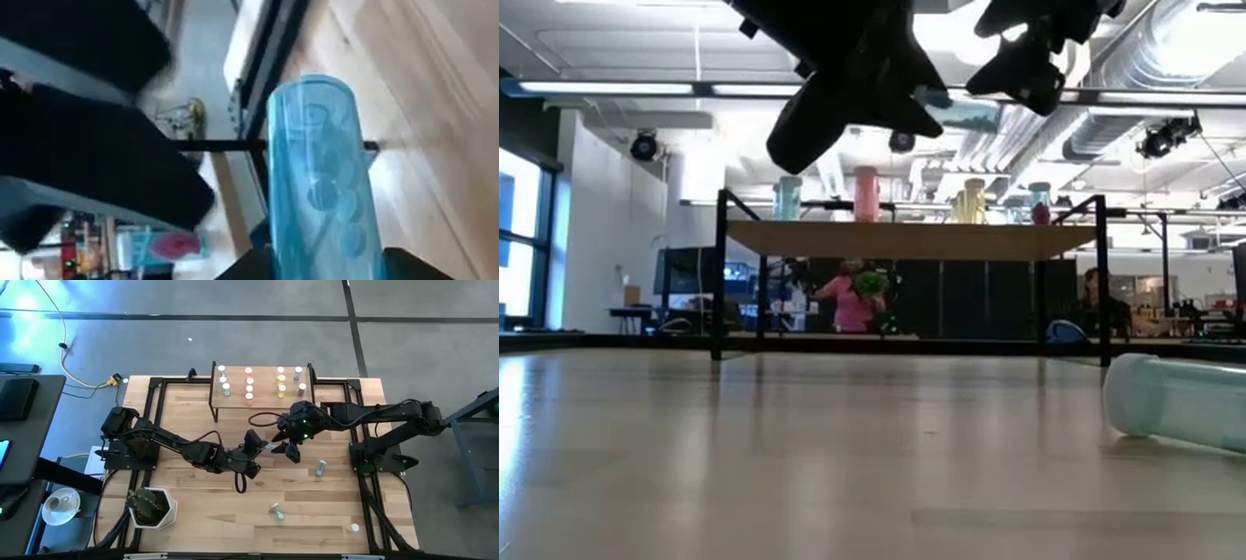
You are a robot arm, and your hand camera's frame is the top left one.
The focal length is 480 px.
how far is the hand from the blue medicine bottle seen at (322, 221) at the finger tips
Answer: 2 cm
